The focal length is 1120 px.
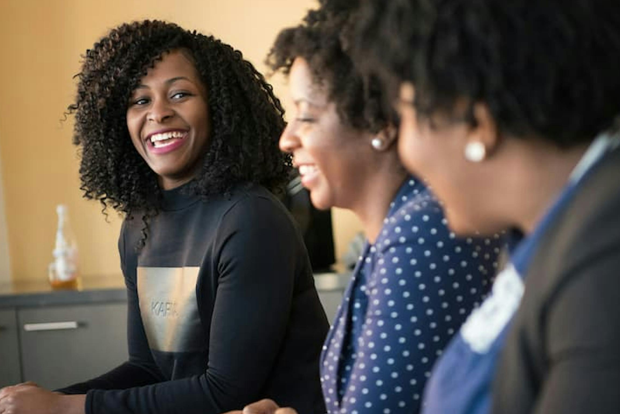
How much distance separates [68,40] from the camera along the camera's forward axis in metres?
4.61

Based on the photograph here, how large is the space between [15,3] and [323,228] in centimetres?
175

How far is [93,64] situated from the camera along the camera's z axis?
2.38 m

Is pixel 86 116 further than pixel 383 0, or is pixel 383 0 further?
pixel 86 116

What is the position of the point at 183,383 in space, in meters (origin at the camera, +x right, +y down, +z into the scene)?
(-0.22, 0.31, 1.94)

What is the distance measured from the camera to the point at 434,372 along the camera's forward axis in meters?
1.03

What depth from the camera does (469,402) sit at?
0.96 metres

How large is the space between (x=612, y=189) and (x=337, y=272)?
289 cm

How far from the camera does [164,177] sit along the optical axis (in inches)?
93.1

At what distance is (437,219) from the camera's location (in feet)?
4.40

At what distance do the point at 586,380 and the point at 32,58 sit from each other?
13.6 ft

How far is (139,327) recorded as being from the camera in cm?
236

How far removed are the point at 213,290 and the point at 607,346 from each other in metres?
1.39

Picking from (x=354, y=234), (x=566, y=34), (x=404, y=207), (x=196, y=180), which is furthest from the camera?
(x=354, y=234)

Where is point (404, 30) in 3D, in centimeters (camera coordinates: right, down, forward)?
(8, -15, 93)

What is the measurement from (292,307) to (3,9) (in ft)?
10.0

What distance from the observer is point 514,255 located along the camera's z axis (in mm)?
1001

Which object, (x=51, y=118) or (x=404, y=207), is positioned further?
(x=51, y=118)

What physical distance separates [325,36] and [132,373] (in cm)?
104

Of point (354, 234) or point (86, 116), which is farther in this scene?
point (354, 234)

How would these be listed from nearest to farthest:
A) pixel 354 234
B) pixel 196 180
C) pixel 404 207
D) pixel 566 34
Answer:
1. pixel 566 34
2. pixel 404 207
3. pixel 196 180
4. pixel 354 234

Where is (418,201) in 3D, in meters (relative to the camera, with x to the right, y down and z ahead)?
(0.13, -0.01, 1.37)

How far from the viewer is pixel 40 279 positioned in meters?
4.71
